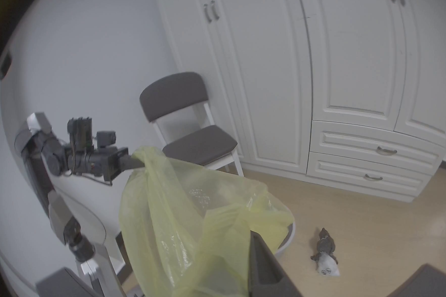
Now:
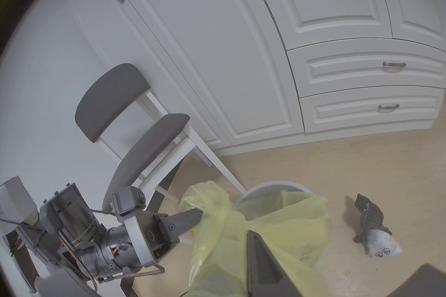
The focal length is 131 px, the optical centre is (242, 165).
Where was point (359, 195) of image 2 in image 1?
[323, 228]
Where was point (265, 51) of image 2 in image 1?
[299, 115]
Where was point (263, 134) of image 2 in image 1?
[276, 165]
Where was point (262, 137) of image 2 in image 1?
[275, 166]
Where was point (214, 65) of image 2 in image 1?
[262, 108]
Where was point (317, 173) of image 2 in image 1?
[303, 205]
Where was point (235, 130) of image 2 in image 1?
[258, 154]
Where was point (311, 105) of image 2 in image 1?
[316, 159]
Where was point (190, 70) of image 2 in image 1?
[244, 104]
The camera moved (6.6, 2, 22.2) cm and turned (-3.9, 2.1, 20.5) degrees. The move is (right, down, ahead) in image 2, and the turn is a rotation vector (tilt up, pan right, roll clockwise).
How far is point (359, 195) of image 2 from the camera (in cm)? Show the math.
Match in image 1: (323, 228)
Lens distortion: too large to triangulate
Depth by eye ≈ 31.9 cm
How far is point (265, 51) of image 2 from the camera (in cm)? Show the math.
Match in image 1: (299, 115)
Lens distortion: too large to triangulate
Depth by eye ≈ 34.5 cm
